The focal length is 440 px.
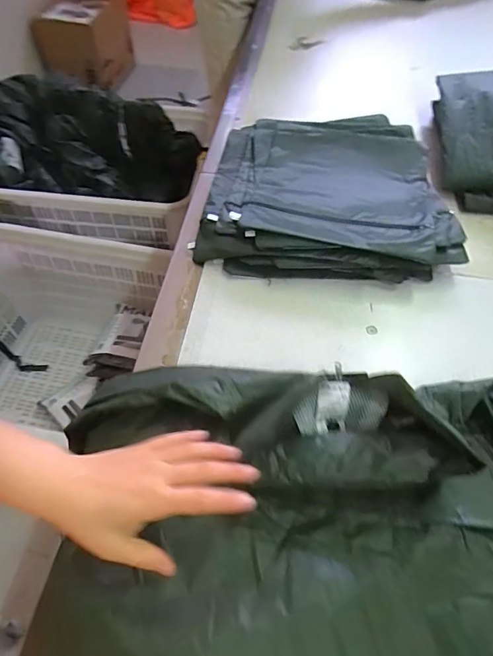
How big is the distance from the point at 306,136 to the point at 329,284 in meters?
0.326

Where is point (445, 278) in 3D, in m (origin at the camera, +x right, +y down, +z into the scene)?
(0.284, -0.071, 0.624)

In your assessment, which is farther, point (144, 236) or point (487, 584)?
point (144, 236)

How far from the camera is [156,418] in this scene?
1.509ft

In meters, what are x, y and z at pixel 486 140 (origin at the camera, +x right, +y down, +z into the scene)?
(0.399, -0.312, 0.728)

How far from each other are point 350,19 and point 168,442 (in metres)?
1.271

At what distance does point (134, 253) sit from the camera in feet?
3.947

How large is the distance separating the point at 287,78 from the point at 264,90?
0.081 m

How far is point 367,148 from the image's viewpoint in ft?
2.554

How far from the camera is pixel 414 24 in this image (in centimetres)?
125.3

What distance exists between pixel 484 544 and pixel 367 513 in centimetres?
10.6

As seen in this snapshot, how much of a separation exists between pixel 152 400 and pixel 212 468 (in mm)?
118

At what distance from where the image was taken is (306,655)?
0.345 metres

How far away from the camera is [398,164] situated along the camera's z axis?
74.7 cm

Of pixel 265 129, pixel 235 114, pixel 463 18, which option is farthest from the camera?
pixel 463 18

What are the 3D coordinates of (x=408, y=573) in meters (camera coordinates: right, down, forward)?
(0.141, 0.215, 0.384)

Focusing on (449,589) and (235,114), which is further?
(235,114)

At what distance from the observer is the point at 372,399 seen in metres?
0.472

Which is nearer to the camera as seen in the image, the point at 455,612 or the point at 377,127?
the point at 455,612

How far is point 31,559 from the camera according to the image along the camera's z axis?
112.1cm

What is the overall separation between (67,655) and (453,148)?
2.771ft

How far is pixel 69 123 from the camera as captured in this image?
4.933ft

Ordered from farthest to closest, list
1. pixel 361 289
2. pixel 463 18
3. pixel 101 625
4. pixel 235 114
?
pixel 463 18 > pixel 235 114 > pixel 361 289 > pixel 101 625
